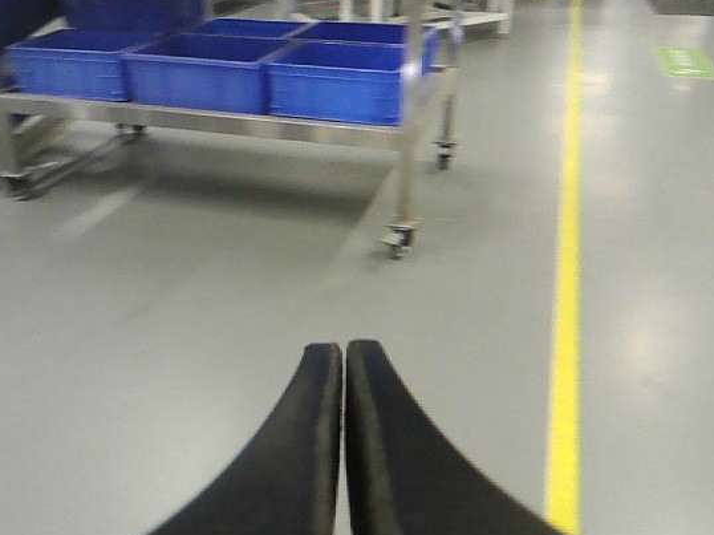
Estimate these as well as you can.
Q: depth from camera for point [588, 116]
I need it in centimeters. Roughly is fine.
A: About 314 cm from the camera.
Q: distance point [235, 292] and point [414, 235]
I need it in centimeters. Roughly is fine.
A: Roughly 62 cm.
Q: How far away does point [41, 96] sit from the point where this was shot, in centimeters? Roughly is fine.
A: Looks like 217 cm.
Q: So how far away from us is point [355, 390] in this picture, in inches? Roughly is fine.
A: Approximately 4 in.
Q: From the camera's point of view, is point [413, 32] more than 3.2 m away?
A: No
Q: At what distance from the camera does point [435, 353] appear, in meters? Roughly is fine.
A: Somewhere near 1.61 m.
